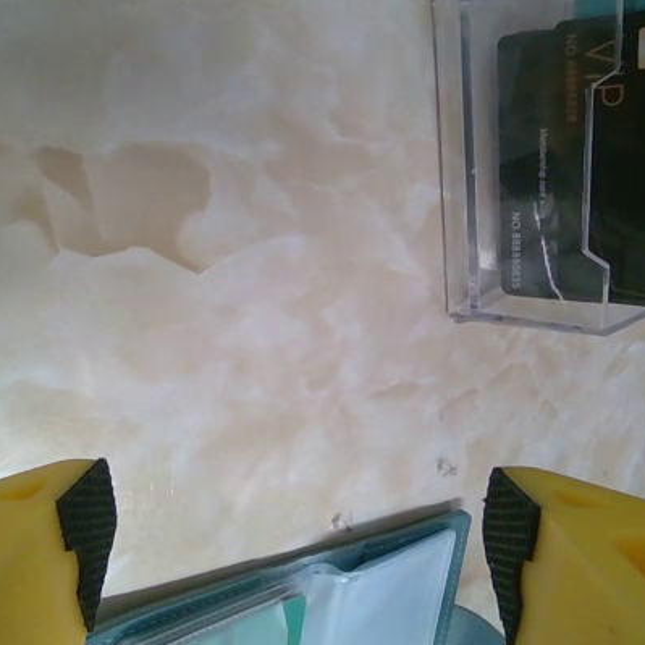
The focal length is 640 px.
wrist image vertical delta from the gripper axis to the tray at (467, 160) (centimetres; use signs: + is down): -1.1
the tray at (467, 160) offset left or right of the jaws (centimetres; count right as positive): +5.5
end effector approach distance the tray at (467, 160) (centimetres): 13.2
